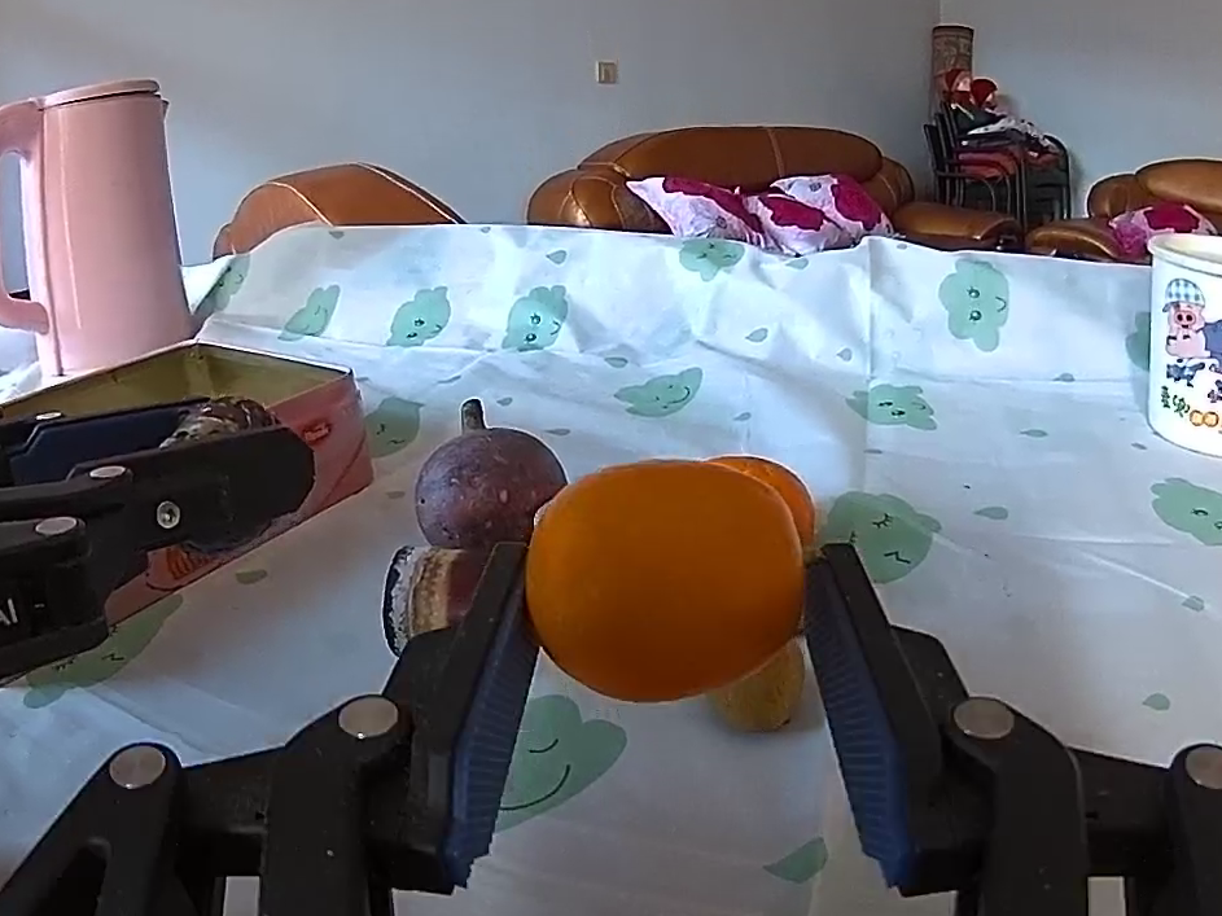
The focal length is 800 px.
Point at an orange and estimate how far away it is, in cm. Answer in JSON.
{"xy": [661, 569], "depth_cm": 9.9}
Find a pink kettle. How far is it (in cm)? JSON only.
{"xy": [108, 301], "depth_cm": 48.5}
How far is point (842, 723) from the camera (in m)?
0.090
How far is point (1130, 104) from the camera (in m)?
3.705
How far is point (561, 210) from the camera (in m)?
2.834
